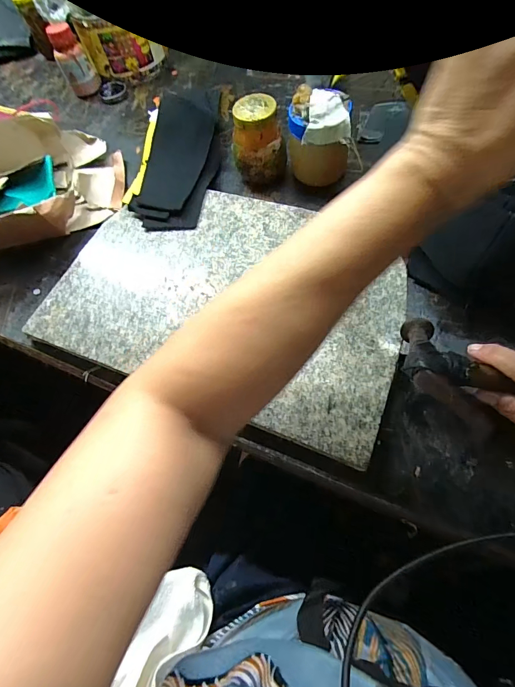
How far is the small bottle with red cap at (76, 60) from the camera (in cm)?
63.0
